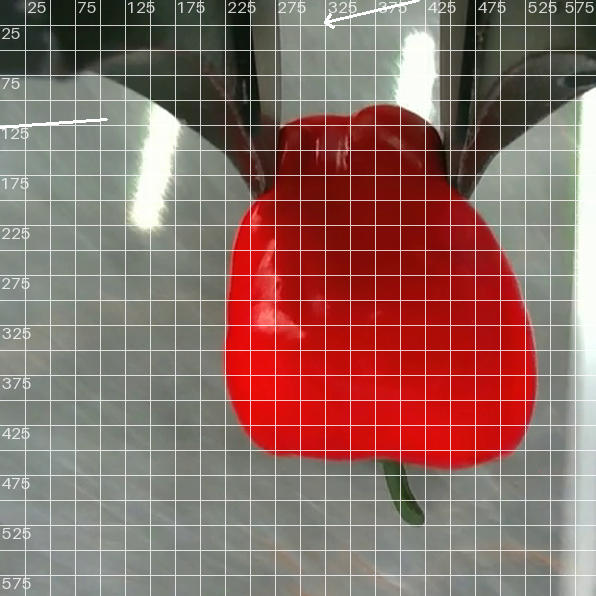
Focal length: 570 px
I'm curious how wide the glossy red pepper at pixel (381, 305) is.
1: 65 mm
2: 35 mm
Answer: 1
